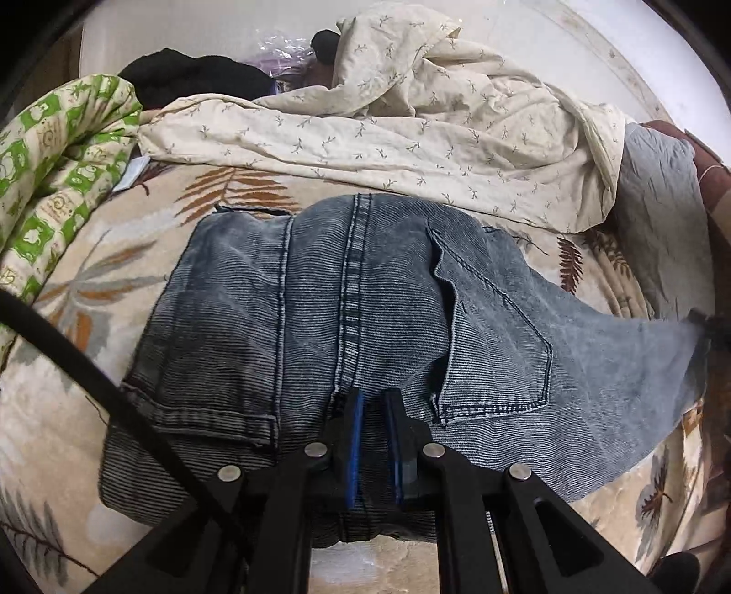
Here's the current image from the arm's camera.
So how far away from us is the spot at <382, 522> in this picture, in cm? Close to 8.4 cm.
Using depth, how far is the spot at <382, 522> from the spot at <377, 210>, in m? Approximately 0.159 m.
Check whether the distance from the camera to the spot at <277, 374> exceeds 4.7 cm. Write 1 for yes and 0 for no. 1
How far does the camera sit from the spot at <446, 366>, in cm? 13.0 cm.
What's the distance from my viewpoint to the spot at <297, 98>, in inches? It's about 11.1 in away.
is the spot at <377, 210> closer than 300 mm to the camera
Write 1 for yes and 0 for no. 1
